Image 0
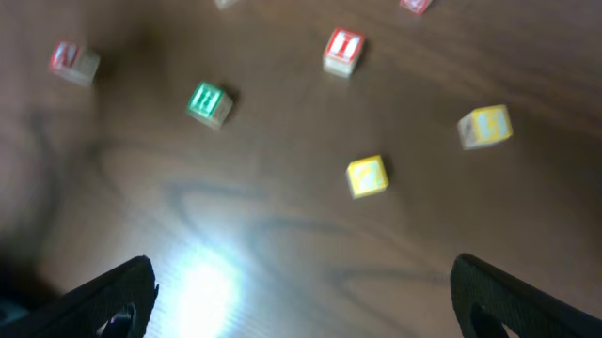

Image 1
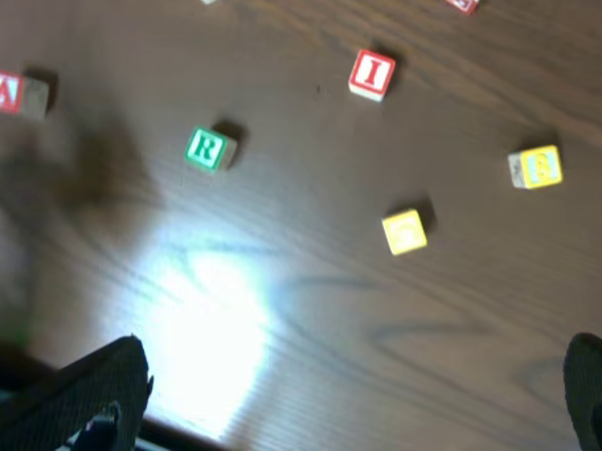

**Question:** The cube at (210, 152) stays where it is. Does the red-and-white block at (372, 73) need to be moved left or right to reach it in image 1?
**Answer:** Left.

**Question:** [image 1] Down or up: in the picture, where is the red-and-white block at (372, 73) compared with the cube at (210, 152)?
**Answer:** Up.

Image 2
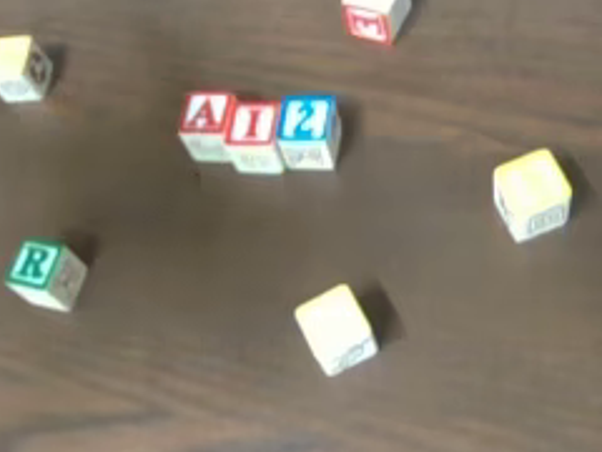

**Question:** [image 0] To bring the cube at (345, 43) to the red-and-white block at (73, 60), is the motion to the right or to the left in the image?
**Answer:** Left.

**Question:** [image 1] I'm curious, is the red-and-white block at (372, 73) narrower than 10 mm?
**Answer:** No.

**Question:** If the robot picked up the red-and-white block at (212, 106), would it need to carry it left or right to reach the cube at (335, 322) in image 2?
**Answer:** Right.

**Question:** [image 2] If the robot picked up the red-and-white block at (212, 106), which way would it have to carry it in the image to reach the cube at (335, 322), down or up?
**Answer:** Down.

